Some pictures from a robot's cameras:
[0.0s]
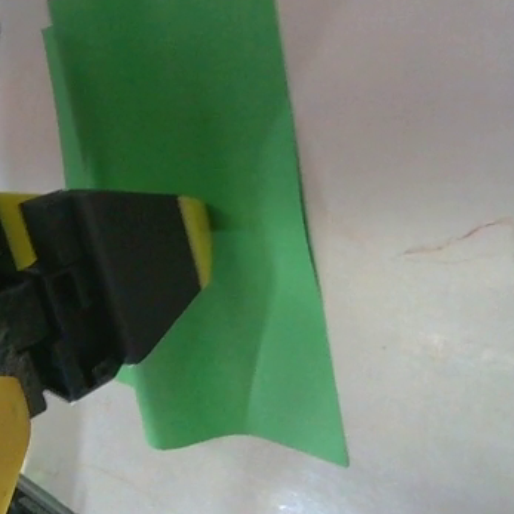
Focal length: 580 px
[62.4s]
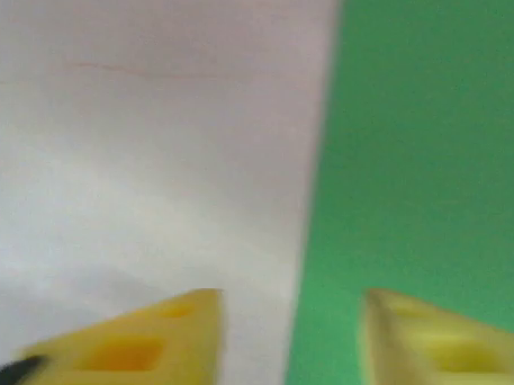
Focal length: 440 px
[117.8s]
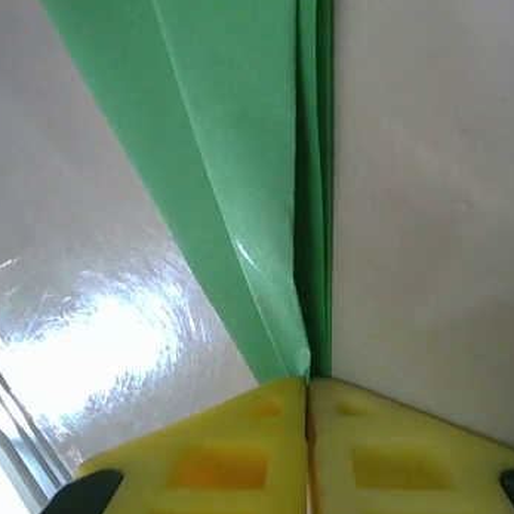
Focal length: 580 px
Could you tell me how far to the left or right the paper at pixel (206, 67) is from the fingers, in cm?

Seen from the wrist camera, the paper at pixel (206, 67) is offset from the fingertips by 1.5 cm left.

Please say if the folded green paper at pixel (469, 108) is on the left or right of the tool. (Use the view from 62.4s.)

The side of the gripper that the folded green paper at pixel (469, 108) is on is the right.

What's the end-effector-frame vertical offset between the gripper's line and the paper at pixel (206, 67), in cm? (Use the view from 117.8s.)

From the hand camera's perspective, the paper at pixel (206, 67) is offset from the gripper centerline by 5.3 cm up.

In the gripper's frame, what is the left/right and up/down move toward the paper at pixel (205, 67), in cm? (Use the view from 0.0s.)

The alignment correction needed for the paper at pixel (205, 67) in the gripper's frame is 4.2 cm left and 1.6 cm up.

